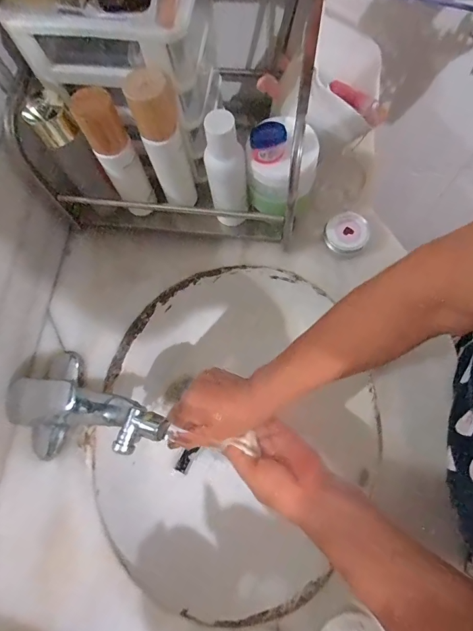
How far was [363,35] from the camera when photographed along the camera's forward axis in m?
0.413

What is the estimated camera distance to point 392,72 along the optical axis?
45.7 centimetres

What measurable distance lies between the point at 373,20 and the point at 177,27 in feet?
0.758

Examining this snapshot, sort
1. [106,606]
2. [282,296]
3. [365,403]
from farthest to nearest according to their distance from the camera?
[282,296], [365,403], [106,606]

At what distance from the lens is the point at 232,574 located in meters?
0.466

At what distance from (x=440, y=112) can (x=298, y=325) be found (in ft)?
1.163

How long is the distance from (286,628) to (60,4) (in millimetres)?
637

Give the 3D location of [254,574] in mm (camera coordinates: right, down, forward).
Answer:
(23, 326, 465)

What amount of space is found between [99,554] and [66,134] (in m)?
0.460

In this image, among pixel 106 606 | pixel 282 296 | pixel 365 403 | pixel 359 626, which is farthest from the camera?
pixel 282 296

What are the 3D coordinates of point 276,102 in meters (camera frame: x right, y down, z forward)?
(0.048, -0.257, 0.443)

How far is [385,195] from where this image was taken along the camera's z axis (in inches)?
26.98

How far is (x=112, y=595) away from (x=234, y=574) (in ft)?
0.487

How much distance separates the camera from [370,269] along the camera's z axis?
0.483 meters

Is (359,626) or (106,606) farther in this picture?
(106,606)

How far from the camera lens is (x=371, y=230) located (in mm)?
470

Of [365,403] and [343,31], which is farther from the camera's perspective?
[365,403]

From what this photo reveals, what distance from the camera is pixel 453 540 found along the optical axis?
1.221 ft

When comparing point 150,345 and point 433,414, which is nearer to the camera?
point 433,414

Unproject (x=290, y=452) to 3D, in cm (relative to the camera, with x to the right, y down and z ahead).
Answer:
(5.9, 14.9, 40.0)

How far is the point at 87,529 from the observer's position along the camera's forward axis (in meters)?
0.427

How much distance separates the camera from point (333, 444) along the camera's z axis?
0.509 m

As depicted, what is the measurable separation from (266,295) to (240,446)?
23.1 cm
